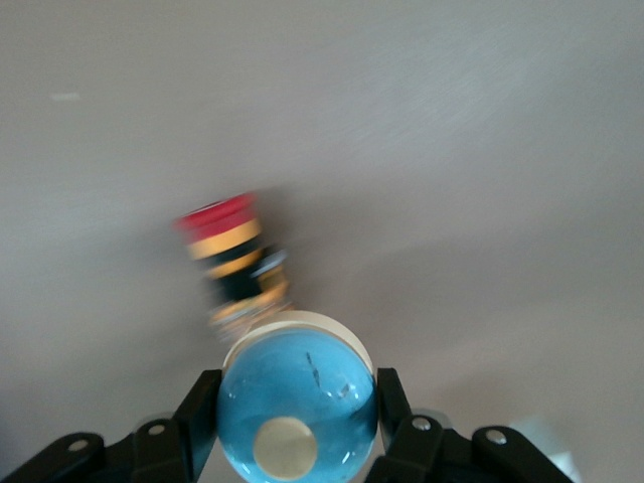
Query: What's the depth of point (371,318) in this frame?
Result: 24.3 cm
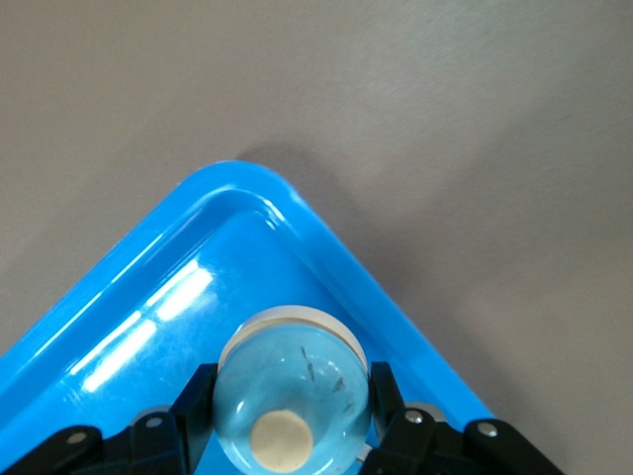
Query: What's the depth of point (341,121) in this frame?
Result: 19.7 cm
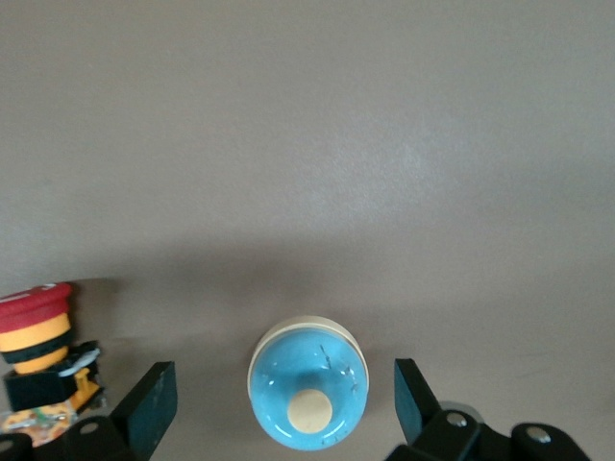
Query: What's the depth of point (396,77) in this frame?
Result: 20.0 cm
